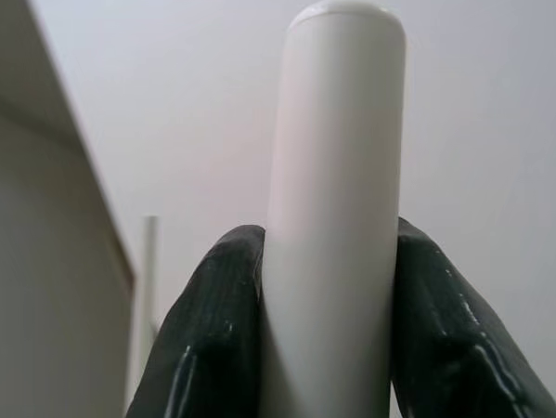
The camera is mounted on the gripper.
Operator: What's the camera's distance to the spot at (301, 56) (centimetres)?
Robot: 7.4 cm
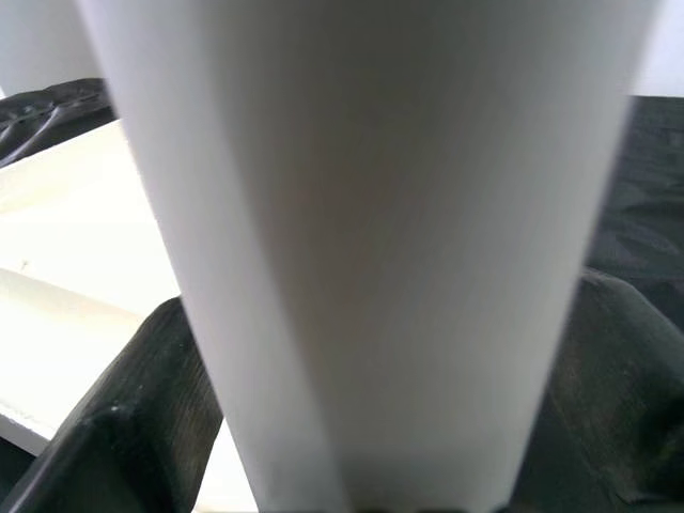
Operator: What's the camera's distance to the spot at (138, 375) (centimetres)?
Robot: 6.1 cm
